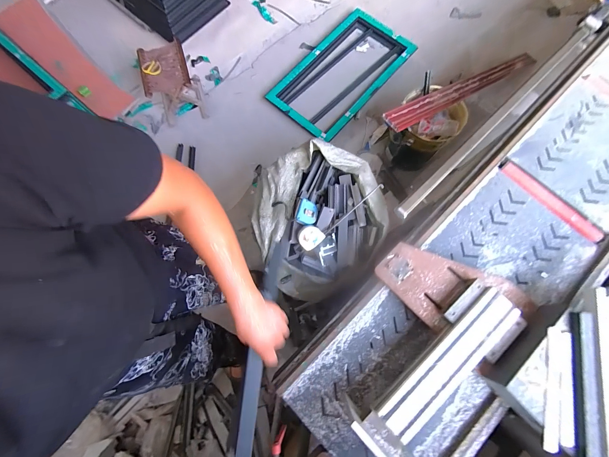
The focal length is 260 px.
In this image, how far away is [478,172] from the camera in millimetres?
741

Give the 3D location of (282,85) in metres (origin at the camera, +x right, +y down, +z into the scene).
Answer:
(-0.133, -0.867, 1.602)

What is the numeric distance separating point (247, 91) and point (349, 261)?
1.391 metres

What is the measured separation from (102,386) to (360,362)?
0.531 meters

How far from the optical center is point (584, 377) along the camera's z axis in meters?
0.512

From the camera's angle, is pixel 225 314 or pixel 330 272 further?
pixel 225 314

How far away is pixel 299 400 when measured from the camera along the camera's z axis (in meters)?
0.629

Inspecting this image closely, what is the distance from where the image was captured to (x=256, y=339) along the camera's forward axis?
17.39 inches

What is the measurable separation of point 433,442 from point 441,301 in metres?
0.319

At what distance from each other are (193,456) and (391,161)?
5.623 ft

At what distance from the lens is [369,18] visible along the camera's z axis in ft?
5.553

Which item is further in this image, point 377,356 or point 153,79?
point 153,79

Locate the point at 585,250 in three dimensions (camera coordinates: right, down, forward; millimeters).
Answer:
(749, 60, 703)

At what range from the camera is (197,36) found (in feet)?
5.591

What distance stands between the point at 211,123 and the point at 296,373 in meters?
1.528

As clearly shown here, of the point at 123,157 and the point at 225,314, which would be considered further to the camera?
the point at 225,314

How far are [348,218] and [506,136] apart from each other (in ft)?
1.777

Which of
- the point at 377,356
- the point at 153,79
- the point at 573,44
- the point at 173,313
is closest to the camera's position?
the point at 173,313

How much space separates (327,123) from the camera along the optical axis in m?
1.586

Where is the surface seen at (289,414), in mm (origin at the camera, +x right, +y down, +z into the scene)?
(-70, 848, 1203)

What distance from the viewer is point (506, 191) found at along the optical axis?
0.743 m

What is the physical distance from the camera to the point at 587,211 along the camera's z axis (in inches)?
28.78

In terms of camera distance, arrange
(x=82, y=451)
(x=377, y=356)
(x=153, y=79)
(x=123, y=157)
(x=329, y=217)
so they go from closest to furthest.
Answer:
(x=123, y=157) → (x=377, y=356) → (x=329, y=217) → (x=82, y=451) → (x=153, y=79)
